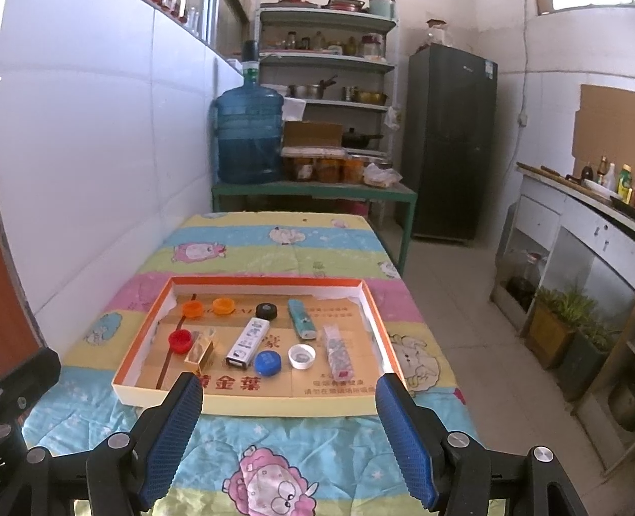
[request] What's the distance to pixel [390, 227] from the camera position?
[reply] 2.428 meters
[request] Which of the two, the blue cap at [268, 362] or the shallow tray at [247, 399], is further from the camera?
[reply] the blue cap
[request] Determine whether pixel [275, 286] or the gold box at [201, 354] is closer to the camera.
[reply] the gold box at [201, 354]
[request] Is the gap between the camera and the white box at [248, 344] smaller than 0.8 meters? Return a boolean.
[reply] true
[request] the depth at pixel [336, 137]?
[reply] 1.261 meters
